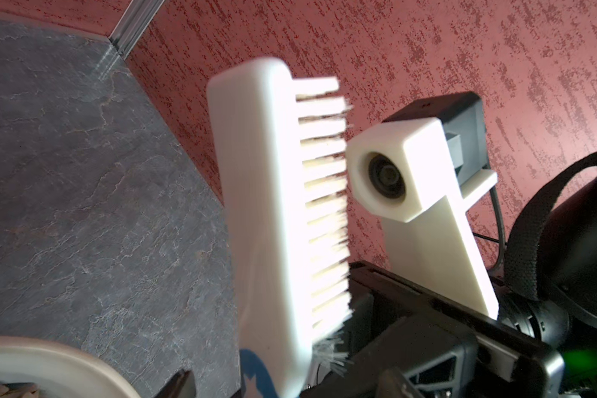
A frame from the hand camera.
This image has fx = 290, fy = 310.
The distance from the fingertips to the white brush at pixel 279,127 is 8 centimeters.
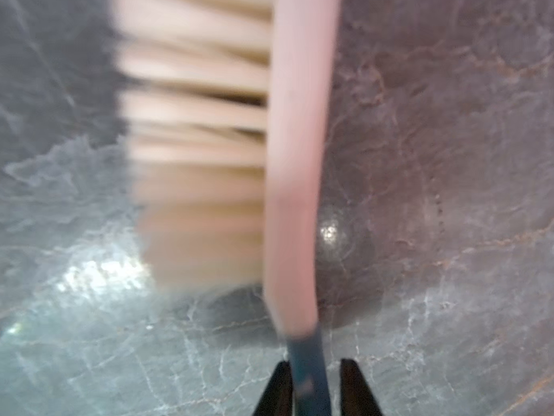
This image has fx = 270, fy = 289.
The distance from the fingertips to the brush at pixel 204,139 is 8 centimeters.
